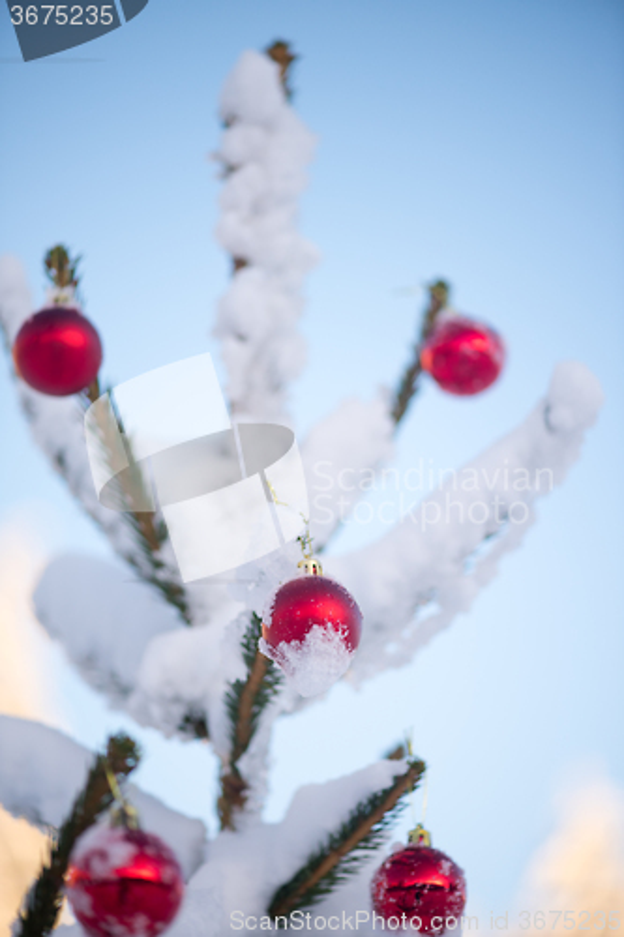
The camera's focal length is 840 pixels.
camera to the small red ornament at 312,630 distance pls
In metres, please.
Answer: Around 0.480 m.
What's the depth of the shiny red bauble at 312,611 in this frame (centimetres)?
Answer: Around 48.2 cm.
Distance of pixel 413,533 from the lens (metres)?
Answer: Around 0.629 m.
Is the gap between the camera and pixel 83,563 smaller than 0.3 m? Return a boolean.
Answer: False
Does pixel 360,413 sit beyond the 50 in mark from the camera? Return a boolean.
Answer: False
